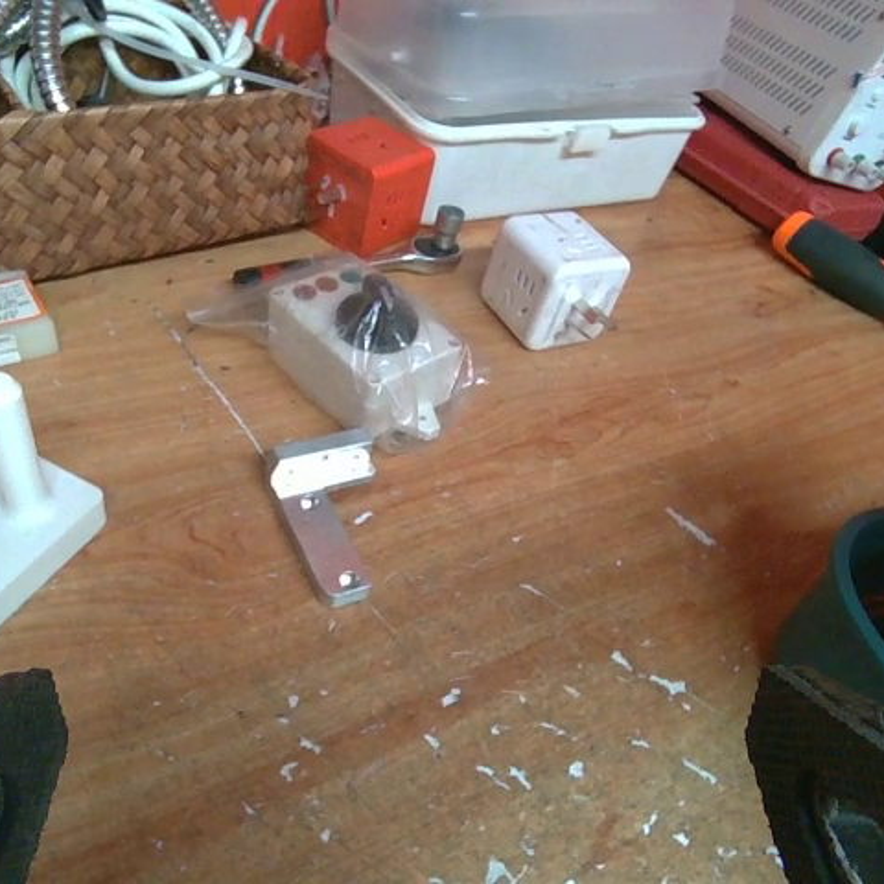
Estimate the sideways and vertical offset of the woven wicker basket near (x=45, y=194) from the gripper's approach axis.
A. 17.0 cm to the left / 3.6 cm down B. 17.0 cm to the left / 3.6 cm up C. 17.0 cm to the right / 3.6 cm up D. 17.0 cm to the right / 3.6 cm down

B.

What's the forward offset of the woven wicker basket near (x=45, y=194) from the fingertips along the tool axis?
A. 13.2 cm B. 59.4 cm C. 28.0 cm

C.

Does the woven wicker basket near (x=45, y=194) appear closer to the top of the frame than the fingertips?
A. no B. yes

B.

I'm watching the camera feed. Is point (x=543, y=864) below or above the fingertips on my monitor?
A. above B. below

B.

